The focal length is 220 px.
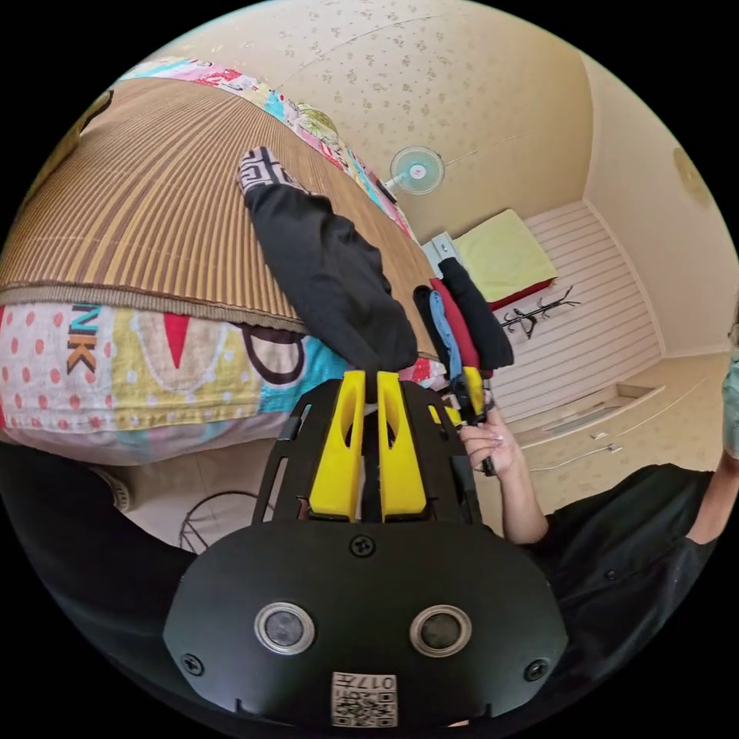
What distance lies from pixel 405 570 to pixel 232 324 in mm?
232

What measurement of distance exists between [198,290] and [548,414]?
359.3 cm

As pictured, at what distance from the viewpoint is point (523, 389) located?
8.811 feet

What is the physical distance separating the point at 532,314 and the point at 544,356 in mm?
606

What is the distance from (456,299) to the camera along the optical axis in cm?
81.2

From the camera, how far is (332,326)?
0.25 meters

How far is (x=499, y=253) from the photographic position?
236.2cm

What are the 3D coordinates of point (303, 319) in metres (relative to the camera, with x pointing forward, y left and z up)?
(0.258, 0.085, 0.071)

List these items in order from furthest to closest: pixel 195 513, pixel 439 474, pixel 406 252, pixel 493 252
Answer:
1. pixel 493 252
2. pixel 406 252
3. pixel 195 513
4. pixel 439 474

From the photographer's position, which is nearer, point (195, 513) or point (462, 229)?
point (195, 513)

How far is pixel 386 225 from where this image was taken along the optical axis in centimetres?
103.0

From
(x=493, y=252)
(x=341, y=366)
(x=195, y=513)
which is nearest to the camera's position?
(x=341, y=366)

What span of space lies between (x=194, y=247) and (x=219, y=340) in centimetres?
11.3

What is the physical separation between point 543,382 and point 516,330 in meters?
0.84

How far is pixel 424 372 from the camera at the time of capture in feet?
2.17

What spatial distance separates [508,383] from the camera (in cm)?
279.7

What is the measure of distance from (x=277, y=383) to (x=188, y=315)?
0.12 meters

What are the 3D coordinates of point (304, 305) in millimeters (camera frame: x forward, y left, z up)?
(247, 82, 87)

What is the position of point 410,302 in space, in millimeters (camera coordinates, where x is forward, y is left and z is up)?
(793, -146, 283)

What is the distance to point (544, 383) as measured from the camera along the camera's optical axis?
2.52 m

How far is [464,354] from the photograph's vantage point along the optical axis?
82.1 cm

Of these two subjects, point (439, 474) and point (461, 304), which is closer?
point (439, 474)
